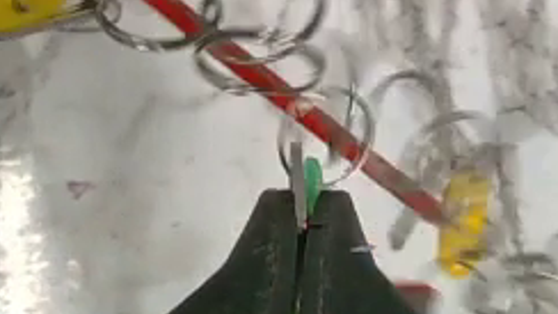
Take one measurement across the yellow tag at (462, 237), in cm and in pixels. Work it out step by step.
Real size ≈ 4.9 cm
Edge pixels: (459, 276), (469, 169)
Size in pixels = √((469 - 459)² + (276 - 169)²) = 107 px
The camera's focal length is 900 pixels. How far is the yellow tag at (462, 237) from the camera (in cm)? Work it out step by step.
Distance from the camera = focal length · real size / size in pixels = 900 · 4.9 / 107 = 41.2 cm
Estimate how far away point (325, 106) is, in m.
0.376
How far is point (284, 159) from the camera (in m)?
0.363
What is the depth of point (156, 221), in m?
0.338
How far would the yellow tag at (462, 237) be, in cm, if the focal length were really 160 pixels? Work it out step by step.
Distance from the camera = focal length · real size / size in pixels = 160 · 4.9 / 107 = 7.3 cm
